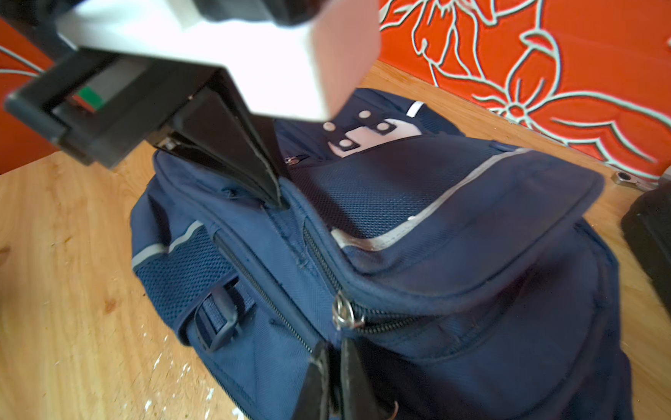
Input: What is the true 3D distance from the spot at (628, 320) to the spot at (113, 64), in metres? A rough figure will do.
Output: 0.41 meters
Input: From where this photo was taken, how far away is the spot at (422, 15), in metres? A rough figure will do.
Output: 0.49 meters
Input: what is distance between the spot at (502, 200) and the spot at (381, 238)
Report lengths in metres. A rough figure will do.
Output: 0.08 meters
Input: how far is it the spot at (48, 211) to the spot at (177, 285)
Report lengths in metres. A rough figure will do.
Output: 0.34 meters
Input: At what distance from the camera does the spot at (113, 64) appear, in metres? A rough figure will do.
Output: 0.08 meters
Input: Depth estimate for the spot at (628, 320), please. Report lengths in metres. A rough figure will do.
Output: 0.24 meters
